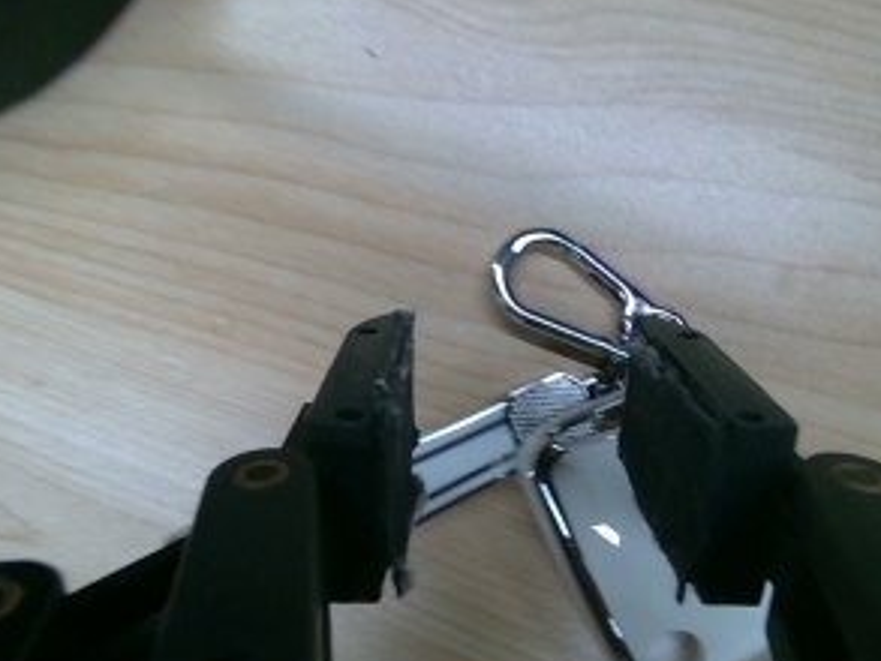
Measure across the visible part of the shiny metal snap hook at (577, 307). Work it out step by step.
Physical size ≈ 1.9 cm
Edges: (556, 338), (607, 266)
Size in the image = √((607 − 556)² + (338 − 266)²) = 88 px
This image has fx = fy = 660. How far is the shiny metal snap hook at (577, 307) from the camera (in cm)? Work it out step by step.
Distance = focal length × physical size / size in the image = 660 × 1.9 / 88 = 14.2 cm
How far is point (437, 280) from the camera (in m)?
0.142
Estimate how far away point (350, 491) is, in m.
0.075
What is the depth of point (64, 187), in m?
0.142
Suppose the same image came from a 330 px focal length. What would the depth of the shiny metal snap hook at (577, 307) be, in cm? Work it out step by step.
Distance = focal length × physical size / size in the image = 330 × 1.9 / 88 = 7.1 cm
